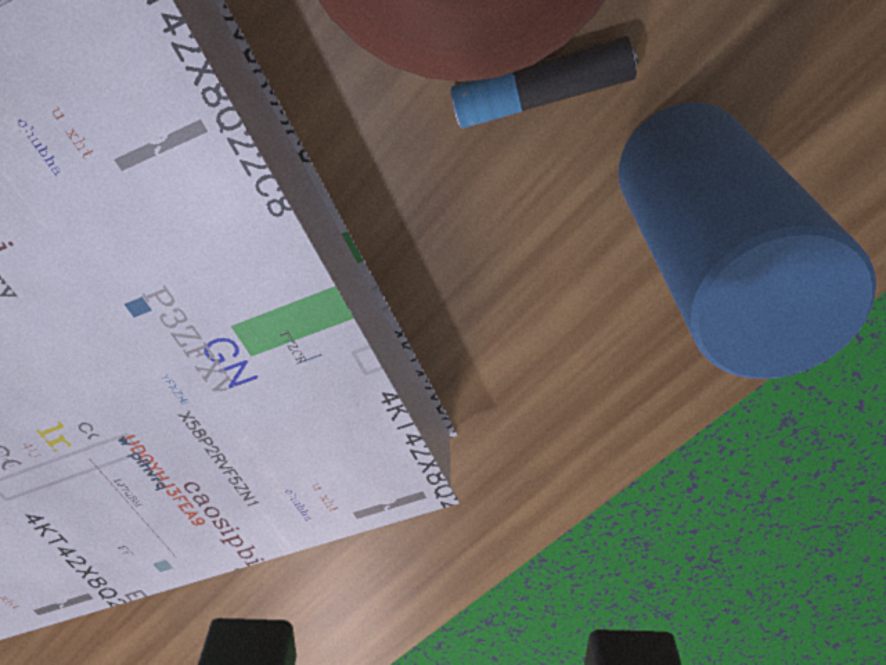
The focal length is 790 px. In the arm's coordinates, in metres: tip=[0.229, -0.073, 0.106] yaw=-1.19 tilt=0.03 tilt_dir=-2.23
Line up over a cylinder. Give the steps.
Cylinder: at (742, 245)
Going straight down, the gripper lands at: (439, 220)
Gap right in the image: about 0.054 m
Gap up in the image: about 0.029 m (measured in the arm's xy plane; from this camera angle, the point appears below the landing spot)
Image right, in the arm's axes = (cos(yaw), sin(yaw)) = (cos(-1.19), sin(-1.19)) = (0.372, -0.928)
Image up, in the arm's axes = (-sin(yaw), cos(yaw)) = (0.928, 0.372)
Move = gap right * image right + gap up * image up = 0.054 * (0.372, -0.928) + 0.029 * (0.928, 0.372) = (0.047, -0.039) m
Target = tip + move = (0.229, -0.073) + (0.047, -0.039) = (0.276, -0.112) m
Distance to move = sqrt(0.047^2 + (-0.039)^2) = 0.061 m
Already lined up (within 0.02 m)? 0.061 >= 0.02, so no
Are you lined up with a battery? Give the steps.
Battery: at (546, 82)
Going straight down, the gripper lands at: (439, 220)
Gap right in the image: about 0.025 m
Gap up in the image: about 0.041 m
Image right, in the arm's axes = (cos(yaw), sin(yaw)) = (cos(-1.19), sin(-1.19)) = (0.372, -0.928)
Image up, in the arm's axes = (-sin(yaw), cos(yaw)) = (0.928, 0.372)
Move = gap right * image right + gap up * image up = 0.025 * (0.372, -0.928) + 0.041 * (0.928, 0.372) = (0.047, -0.008) m
Target = tip + move = (0.229, -0.073) + (0.047, -0.008) = (0.276, -0.081) m
Distance to move = sqrt(0.047^2 + (-0.008)^2) = 0.048 m
Lined up (within 0.02 m)? 0.048 >= 0.02, so no
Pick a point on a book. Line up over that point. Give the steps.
Book: at (93, 331)
Going straight down, the gripper lands at: (439, 220)
Gap right in the image: about -0.090 m
Gap up in the image: about -0.017 m
Image right, in the arm's axes = (cos(yaw), sin(yaw)) = (cos(-1.19), sin(-1.19)) = (0.372, -0.928)
Image up, in the arm's axes = (-sin(yaw), cos(yaw)) = (0.928, 0.372)
Move = gap right * image right + gap up * image up = -0.090 * (0.372, -0.928) + (-0.017) * (0.928, 0.372) = (-0.049, 0.077) m
Target = tip + move = (0.229, -0.073) + (-0.049, 0.077) = (0.180, 0.004) m
Distance to move = sqrt((-0.049)^2 + 0.077^2) = 0.091 m
Already lined up (within 0.02 m)? 0.091 >= 0.02, so no
